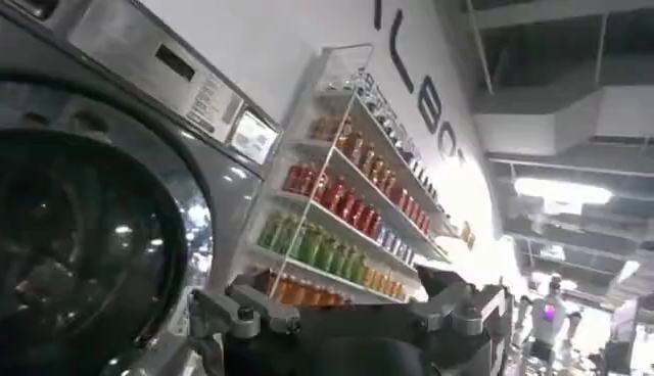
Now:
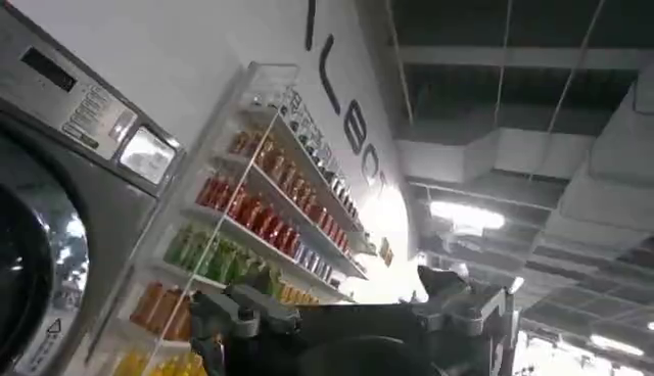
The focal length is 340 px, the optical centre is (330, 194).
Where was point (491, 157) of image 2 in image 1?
[590, 124]
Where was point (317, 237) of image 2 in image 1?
[398, 220]
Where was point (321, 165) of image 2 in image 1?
[399, 145]
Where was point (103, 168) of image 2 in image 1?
[219, 151]
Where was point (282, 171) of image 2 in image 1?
[361, 154]
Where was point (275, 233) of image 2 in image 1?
[358, 216]
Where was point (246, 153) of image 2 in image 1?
[327, 138]
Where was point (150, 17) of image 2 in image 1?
[232, 16]
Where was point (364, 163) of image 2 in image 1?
[440, 142]
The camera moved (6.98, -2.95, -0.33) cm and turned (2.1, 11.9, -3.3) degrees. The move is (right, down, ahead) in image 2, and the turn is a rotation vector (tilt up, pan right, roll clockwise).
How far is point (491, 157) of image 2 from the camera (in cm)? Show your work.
Same point in image 1: (590, 124)
Lens distortion: small
With the camera's turn undone = (590, 124) rotated by (-2.1, -11.9, 3.3) degrees = (494, 156)
Parallax in x = 494 − 491 = 3 px, too small to triangulate
Depth by eye ≈ 513.6 cm
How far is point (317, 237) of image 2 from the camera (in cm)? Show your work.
Same point in image 1: (398, 220)
Lens distortion: small
With the camera's turn undone = (398, 220) rotated by (-2.1, -11.9, 3.3) degrees = (325, 234)
Parallax in x = 325 − 317 = 8 px, too small to triangulate
Depth by eye ≈ 290.4 cm
